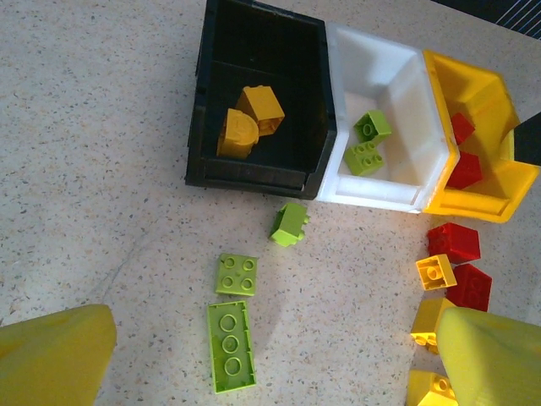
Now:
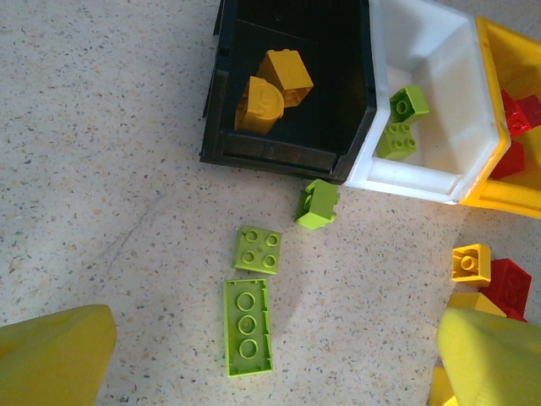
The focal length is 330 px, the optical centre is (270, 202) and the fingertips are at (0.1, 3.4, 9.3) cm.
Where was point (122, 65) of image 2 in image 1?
[106, 117]
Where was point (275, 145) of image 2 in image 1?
[251, 167]
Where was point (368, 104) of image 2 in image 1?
[329, 128]
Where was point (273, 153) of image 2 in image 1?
[249, 174]
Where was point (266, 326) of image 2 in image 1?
[248, 344]
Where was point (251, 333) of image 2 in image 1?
[234, 352]
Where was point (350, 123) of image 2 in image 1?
[316, 147]
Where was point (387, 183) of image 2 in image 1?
[355, 196]
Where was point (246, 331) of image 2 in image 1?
[230, 350]
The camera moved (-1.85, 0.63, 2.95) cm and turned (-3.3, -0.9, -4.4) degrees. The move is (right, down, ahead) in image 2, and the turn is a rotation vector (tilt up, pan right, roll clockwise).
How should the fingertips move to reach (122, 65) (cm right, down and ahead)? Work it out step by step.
In image 1: (106, 117)
Lens distortion: small
With the camera's turn undone = (106, 117) rotated by (3.3, 0.9, 4.4) degrees = (117, 85)
Parallax in y = 85 - 65 = 20 px
Pixels from centre = 85 - 202 = -117 px
Depth = (focal length × move down - pixels from centre × move ahead) / parallax = (330 × 0.63 - (-117) × 2.95) / 20 = (207.9 - (-345.15)) / 20 = 553.05 / 20 = 27.7 cm
Right of the camera ≈ -12.5 cm
Down from the camera ≈ -11.6 cm
From the fingertips = (right, down, depth) - fingertips = (-12.5, -11.6, 27.7) - (0.1, 3.4, 9.3) = (-12.6, -15.0, 18.4) cm
If I closed now, would that point be between the fingertips? no
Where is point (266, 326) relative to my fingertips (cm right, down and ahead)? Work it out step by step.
In image 1: (248, 344)
Lens distortion: small
With the camera's turn undone = (248, 344) rotated by (3.3, 0.9, 4.4) degrees = (244, 320)
Parallax in x = 244 - 266 = -22 px
Pixels from centre = 244 - 270 = -26 px
Depth = (focal length × move right - pixels from centre × move ahead) / parallax = (330 × (-1.85) - (-26) × 2.95) / (-22) = (-610.5 - (-76.7)) / (-22) = -533.8 / (-22) = 24.3 cm
Right of the camera = (x - centre x) × depth / focal length = (266 - 270) × 24.3 / 330 = -0.3 cm
Down from the camera = (y - centre y) × depth / focal length = (326 - 202) × 24.3 / 330 = 9.1 cm
From the fingertips = (right, down, depth) - fingertips = (-0.3, 9.1, 24.3) - (0.1, 3.4, 9.3) = (-0.4, 5.7, 15.0) cm
If I closed now, would that point be between the fingertips? no
